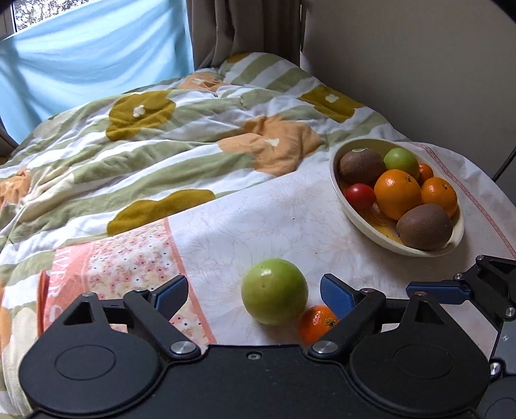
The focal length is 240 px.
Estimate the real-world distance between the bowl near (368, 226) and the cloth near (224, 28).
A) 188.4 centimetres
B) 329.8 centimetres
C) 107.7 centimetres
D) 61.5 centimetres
C) 107.7 centimetres
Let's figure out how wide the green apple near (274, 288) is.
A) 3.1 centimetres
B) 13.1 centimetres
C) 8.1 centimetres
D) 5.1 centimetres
D) 5.1 centimetres
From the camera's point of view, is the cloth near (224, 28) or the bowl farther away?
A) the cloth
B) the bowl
A) the cloth
